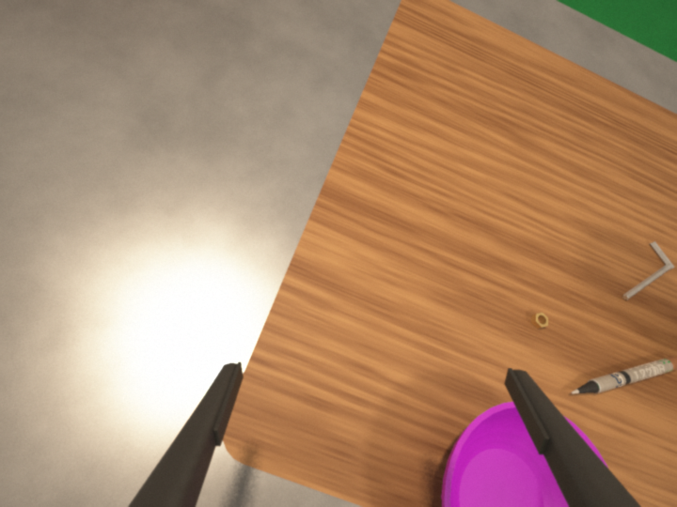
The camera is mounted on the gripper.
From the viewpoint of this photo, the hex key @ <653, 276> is 324 millimeters away.
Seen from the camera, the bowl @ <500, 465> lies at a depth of 235 millimeters.
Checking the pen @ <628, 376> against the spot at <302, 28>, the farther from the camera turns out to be the spot at <302, 28>.
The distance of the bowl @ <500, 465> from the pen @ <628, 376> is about 118 millimeters.
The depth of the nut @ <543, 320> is 283 millimeters.
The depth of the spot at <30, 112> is 249 millimeters.
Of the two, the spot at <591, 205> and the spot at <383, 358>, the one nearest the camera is the spot at <383, 358>.
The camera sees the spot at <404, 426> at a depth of 233 millimeters.
